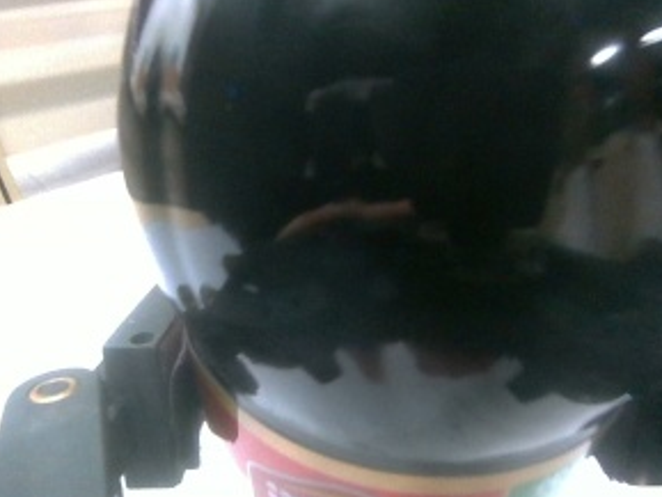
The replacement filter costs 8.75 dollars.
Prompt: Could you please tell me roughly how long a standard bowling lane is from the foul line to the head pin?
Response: About 18 metres (60 feet).

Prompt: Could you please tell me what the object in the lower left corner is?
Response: It is a black gripper finger with a metal-ringed hole.

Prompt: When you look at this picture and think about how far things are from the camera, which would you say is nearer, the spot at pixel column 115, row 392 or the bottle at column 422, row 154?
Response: The bottle at column 422, row 154.

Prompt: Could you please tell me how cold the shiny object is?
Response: I can't tell its temperature from a photo.

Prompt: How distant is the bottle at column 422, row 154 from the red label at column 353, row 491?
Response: 5.1 cm.

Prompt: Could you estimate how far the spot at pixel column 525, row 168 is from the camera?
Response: 4.6 cm.

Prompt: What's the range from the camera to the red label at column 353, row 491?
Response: 7.2 cm.

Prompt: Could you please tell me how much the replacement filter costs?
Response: The replacement filter costs 8.75 dollars.

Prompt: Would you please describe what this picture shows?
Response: A close-up of a glossy, rounded black object, apparently a bottle, with a partly visible red and green label below, dark gripper parts at the lower sides and a bright white surface behind.

